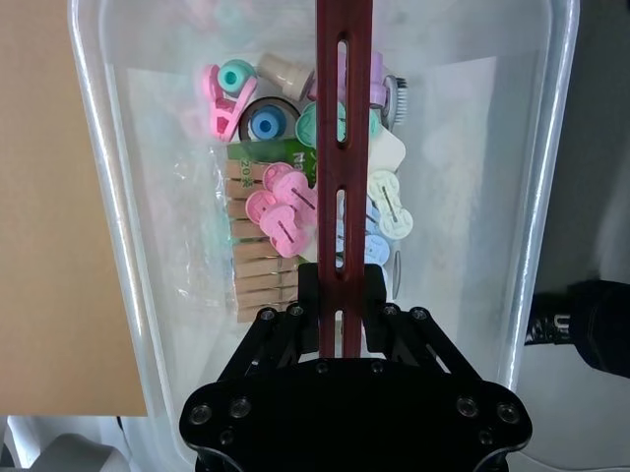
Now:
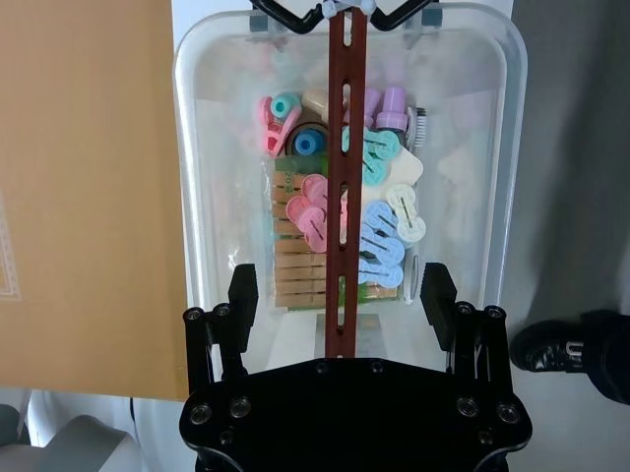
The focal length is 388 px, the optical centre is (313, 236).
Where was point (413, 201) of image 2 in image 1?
[397, 190]
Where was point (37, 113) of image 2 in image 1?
out of view
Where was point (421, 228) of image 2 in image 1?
[407, 222]
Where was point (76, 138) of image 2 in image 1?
[16, 135]
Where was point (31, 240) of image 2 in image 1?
out of view
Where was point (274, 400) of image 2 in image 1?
on the gripper
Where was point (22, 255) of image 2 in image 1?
out of view
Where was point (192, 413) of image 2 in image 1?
on the gripper
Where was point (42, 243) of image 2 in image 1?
out of view
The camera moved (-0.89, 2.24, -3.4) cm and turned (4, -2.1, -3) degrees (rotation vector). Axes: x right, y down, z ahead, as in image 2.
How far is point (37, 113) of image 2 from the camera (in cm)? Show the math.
Same point in image 1: out of view, so can't triangulate
Depth: about 41.9 cm
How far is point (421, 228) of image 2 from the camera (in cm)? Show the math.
Same point in image 1: (407, 222)
Lens distortion: small
Without the rotation = (407, 222) rotated by (-4, 2.1, 3) degrees = (422, 254)
Parallax in y = 254 - 228 = 26 px
Pixels from centre = 254 - 236 = 18 px
Depth = (focal length * move down - pixels from centre * move ahead) / parallax = (388 * 2.24 - 18 * (-3.4)) / 26 = (869.12 - (-61.2)) / 26 = 930.32 / 26 = 35.8 cm
